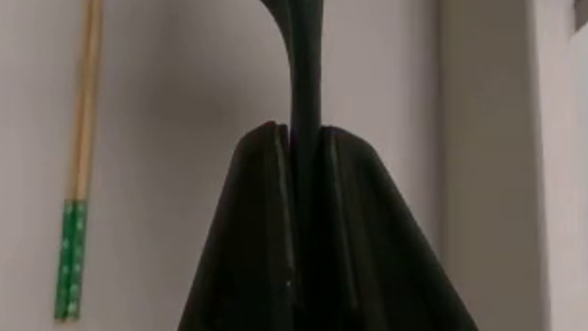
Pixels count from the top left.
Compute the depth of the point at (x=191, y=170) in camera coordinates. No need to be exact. About 42 cm.
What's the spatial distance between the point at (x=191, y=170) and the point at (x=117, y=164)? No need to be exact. 5 cm
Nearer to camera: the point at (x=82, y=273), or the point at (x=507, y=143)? That would be the point at (x=507, y=143).
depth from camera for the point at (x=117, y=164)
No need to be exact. Somewhere near 41 cm.
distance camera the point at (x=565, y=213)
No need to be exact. 28 cm or so.
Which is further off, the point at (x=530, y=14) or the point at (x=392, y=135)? the point at (x=392, y=135)
